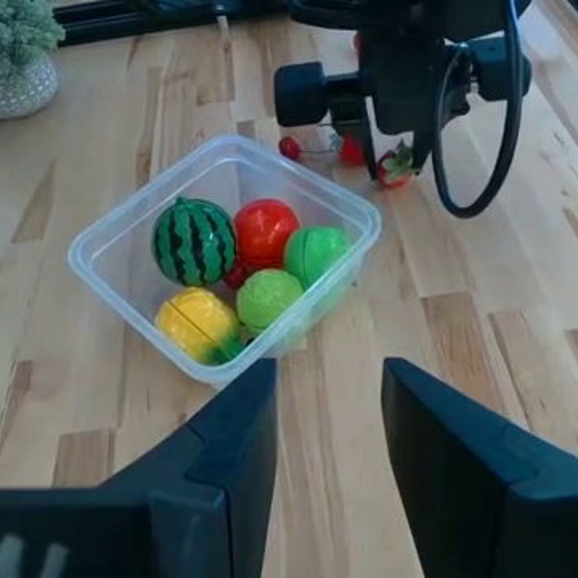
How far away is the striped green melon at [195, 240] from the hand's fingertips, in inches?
11.0
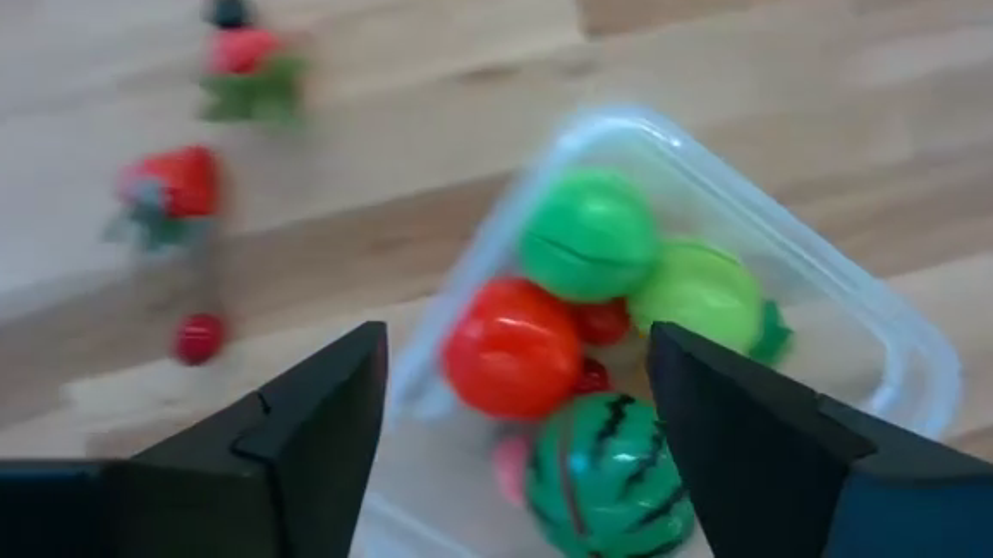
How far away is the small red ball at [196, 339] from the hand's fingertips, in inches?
6.7
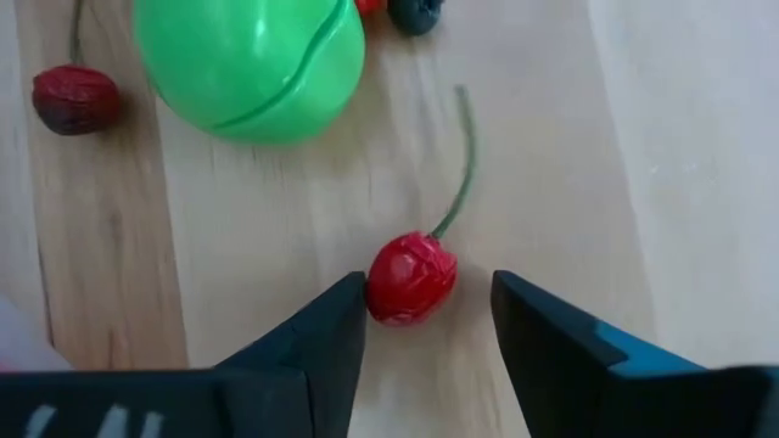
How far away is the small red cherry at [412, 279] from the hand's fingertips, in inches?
0.8
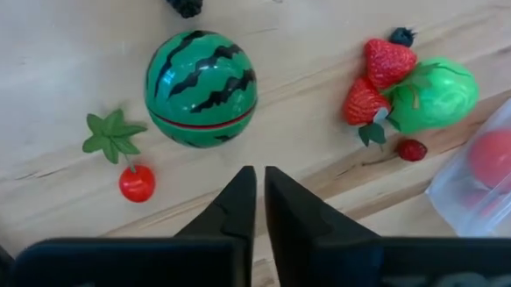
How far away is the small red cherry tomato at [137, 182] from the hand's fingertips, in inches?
4.5
